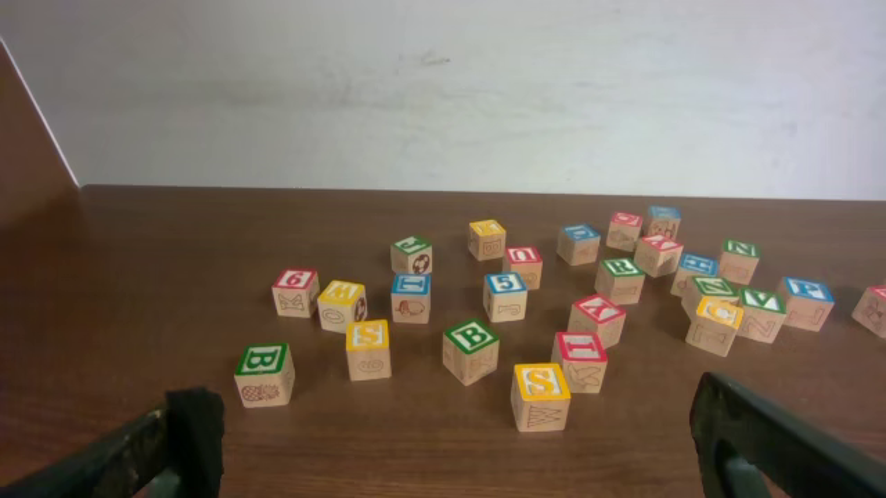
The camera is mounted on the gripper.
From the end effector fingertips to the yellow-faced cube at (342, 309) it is 27.3 cm.
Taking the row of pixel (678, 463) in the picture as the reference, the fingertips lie above it.
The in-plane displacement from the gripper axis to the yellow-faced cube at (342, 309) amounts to 8.0 cm to the left and 12.7 cm down.
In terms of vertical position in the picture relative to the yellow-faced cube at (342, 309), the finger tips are further down.
